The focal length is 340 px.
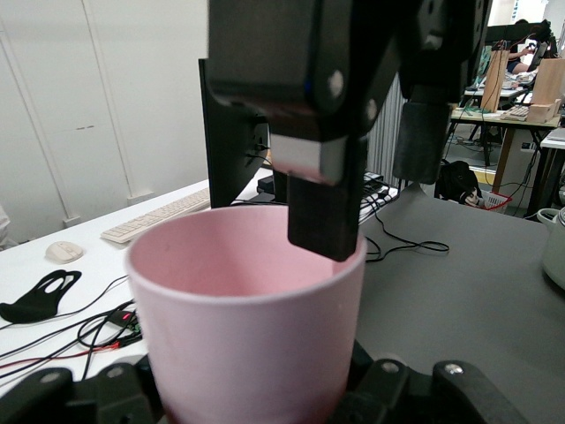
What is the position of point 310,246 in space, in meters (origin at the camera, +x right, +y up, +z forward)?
(0.008, -0.010, 0.113)

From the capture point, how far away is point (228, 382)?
0.081m

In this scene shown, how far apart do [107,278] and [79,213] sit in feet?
4.901

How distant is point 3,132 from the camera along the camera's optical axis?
66.30 inches

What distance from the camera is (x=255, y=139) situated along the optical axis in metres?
0.956

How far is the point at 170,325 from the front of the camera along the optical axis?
0.079 metres

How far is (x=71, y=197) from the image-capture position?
2.000m

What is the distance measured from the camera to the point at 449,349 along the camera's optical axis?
57.2 centimetres

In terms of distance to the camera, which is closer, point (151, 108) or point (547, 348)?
point (547, 348)

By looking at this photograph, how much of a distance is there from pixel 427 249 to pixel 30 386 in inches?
34.26

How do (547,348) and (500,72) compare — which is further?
(500,72)

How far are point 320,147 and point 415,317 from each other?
0.638 m

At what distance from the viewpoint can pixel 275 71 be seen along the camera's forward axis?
0.259 ft

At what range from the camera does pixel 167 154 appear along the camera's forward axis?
238.4 centimetres

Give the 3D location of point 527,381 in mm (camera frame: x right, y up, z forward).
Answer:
(366, -250, 513)

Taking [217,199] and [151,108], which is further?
[151,108]

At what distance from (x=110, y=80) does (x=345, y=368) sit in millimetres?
2303

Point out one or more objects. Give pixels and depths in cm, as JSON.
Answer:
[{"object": "pink cup", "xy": [247, 326], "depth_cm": 7.4}]
